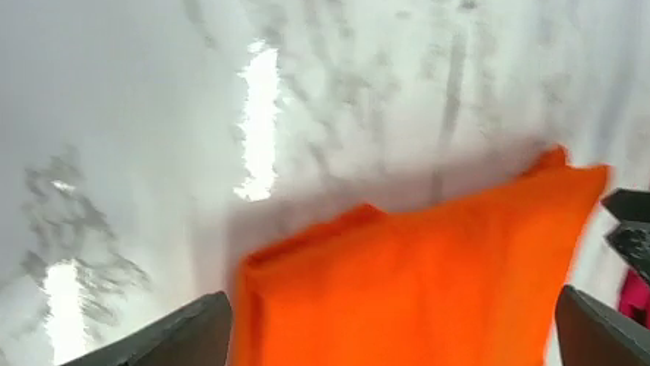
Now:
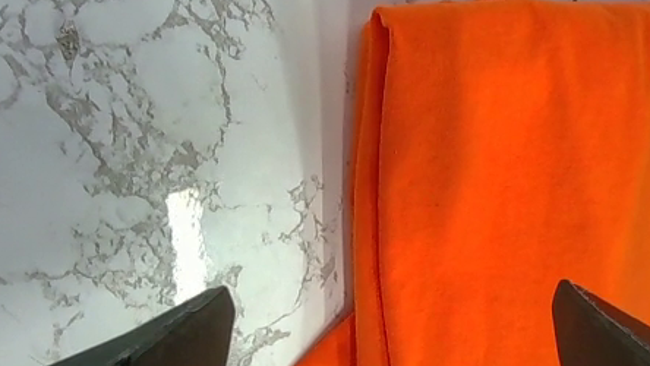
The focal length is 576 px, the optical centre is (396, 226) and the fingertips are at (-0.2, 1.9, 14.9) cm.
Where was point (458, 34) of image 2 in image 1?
[325, 280]
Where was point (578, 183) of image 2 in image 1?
[441, 364]
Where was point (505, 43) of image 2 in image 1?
[372, 269]
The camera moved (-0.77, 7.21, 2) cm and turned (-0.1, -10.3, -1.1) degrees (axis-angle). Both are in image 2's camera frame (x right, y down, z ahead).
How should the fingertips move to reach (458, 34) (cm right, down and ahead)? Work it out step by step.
Same point in image 1: (325, 280)
Lens distortion: small
Without the rotation = (325, 280) rotated by (0.1, 10.3, 1.1) degrees = (428, 278)
Parallax in y = 278 - 34 = 244 px
Pixels from centre = 278 - 226 = 52 px
Depth = (focal length * move down - pixels from centre * move ahead) / parallax = (576 * 7.21 - 52 * 2) / 244 = (4152.96 - 104) / 244 = 4048.96 / 244 = 16.6 cm
Right of the camera = (x - centre x) * depth / focal length = (458 - 396) * 16.6 / 576 = 1.8 cm
Down from the camera = (y - centre y) * depth / focal length = (34 - 226) * 16.6 / 576 = -5.5 cm
Offset = (right, down, depth) - fingertips = (1.8, -5.5, 16.6) - (-0.2, 1.9, 14.9) = (2.0, -7.4, 1.7) cm
Between the fingers? no
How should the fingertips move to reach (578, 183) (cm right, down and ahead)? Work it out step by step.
Same point in image 1: (441, 364)
Lens distortion: small
Without the rotation = (441, 364) rotated by (0.1, 10.3, 1.1) degrees = (545, 369)
Parallax in y = 369 - 183 = 186 px
Pixels from centre = 369 - 226 = 143 px
Depth = (focal length * move down - pixels from centre * move ahead) / parallax = (576 * 7.21 - 143 * 2) / 186 = (4152.96 - 286) / 186 = 3866.96 / 186 = 20.8 cm
Right of the camera = (x - centre x) * depth / focal length = (578 - 396) * 20.8 / 576 = 6.6 cm
Down from the camera = (y - centre y) * depth / focal length = (183 - 226) * 20.8 / 576 = -1.6 cm
Offset = (right, down, depth) - fingertips = (6.6, -1.6, 20.8) - (-0.2, 1.9, 14.9) = (6.8, -3.5, 5.9) cm
Between the fingers? no
